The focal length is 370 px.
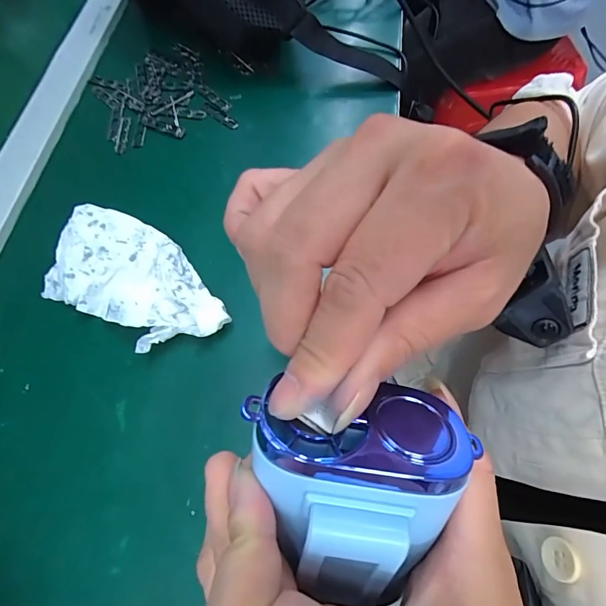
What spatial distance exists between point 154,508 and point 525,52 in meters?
0.88

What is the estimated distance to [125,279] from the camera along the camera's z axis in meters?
0.26

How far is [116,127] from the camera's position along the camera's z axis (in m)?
0.33

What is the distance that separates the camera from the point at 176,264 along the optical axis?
256 mm

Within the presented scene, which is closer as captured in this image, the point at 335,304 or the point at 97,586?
the point at 335,304

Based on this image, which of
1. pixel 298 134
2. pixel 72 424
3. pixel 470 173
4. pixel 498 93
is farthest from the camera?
pixel 498 93

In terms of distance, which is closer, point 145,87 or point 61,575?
point 61,575

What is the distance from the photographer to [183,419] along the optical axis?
22.4 cm

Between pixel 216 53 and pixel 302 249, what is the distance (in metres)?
0.34

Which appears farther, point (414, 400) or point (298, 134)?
point (298, 134)

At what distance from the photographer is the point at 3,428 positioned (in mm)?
231

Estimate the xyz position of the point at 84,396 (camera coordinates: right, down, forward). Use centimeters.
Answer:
(-13.8, 5.9, 23.4)

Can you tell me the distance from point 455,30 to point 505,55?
13.8 centimetres

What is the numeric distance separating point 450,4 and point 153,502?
0.76 m

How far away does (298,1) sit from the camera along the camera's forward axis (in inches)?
11.94

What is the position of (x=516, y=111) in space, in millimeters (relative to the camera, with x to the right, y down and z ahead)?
(150, -135, 260)

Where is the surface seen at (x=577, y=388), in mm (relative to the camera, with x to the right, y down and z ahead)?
(119, 37, 160)

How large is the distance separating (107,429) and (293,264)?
192 millimetres

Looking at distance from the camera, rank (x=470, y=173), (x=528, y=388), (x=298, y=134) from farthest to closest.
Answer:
(x=298, y=134)
(x=528, y=388)
(x=470, y=173)

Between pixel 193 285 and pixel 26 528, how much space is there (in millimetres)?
168

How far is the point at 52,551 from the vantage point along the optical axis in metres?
0.20

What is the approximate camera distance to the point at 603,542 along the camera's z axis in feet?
0.46

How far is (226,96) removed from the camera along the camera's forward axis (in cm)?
33.6
